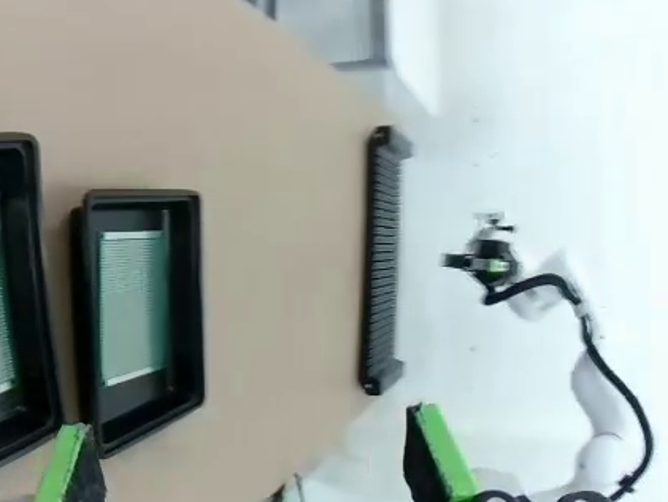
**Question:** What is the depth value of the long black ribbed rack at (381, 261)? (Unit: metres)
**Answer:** 1.052 m

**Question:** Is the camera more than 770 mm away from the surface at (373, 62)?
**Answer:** yes

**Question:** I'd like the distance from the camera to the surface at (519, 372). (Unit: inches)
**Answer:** 81.4 in

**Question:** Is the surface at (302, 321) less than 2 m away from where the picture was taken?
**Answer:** yes

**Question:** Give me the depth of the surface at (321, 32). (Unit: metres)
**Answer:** 2.393 m

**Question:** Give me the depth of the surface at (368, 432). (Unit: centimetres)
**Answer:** 224.7 cm

